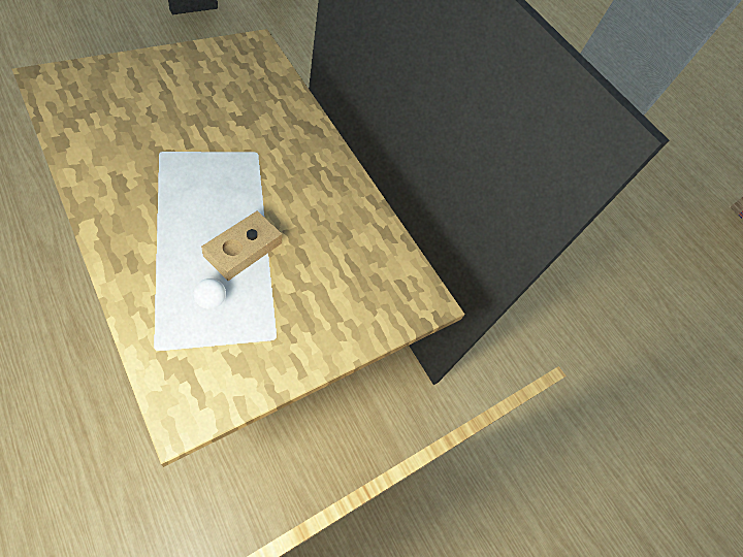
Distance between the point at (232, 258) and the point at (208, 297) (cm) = 10 cm
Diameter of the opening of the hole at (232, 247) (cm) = 4 cm
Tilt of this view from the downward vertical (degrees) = 33°
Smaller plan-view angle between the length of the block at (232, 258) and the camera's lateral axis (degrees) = 47°
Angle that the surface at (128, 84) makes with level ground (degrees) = 0°
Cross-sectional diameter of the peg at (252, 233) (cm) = 2 cm
